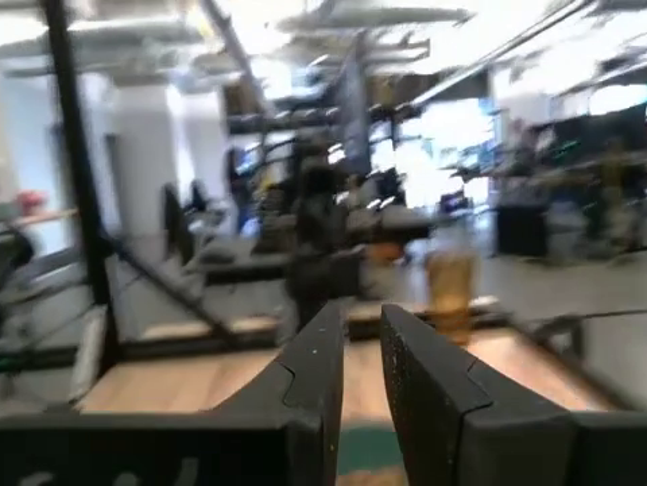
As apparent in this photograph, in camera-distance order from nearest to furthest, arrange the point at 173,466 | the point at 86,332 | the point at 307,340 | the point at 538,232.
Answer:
the point at 173,466 < the point at 307,340 < the point at 86,332 < the point at 538,232

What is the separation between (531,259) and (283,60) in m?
3.500

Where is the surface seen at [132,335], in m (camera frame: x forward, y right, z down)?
(0.836, -0.364, 0.176)

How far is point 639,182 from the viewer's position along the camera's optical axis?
4429 millimetres

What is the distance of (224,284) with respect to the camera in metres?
1.285

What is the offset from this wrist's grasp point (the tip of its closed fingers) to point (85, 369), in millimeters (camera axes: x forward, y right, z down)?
(589, -391, 182)

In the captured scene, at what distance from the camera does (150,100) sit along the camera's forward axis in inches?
189.76

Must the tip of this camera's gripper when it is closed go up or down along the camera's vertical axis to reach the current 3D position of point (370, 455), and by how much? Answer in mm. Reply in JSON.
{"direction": "down", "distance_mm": 182}

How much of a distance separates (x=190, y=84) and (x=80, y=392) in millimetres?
4783

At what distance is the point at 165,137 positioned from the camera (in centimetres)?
486.6

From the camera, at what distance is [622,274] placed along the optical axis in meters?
3.837

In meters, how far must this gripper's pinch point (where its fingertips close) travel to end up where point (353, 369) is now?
0.615

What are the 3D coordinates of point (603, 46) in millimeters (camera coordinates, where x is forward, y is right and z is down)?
(4623, 2973, -2084)

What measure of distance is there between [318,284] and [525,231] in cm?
449.3

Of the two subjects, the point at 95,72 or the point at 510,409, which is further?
the point at 95,72

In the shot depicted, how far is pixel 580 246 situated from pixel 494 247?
870mm

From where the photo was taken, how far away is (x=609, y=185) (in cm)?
453.5

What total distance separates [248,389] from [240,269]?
4.039 feet

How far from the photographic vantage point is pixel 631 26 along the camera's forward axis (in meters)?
4.499

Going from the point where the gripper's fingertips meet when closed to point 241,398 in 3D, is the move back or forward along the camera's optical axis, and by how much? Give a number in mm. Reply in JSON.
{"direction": "back", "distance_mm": 46}

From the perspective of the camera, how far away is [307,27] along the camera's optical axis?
4.739 metres

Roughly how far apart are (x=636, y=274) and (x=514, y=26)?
2920 mm

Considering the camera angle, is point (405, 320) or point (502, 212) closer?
point (405, 320)

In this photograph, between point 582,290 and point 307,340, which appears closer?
point 307,340

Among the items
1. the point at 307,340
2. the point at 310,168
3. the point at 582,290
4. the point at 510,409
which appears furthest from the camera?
the point at 582,290

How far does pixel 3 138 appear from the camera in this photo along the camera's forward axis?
3.754m

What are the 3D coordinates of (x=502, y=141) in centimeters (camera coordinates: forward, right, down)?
(510.6, 208.2, -118.5)
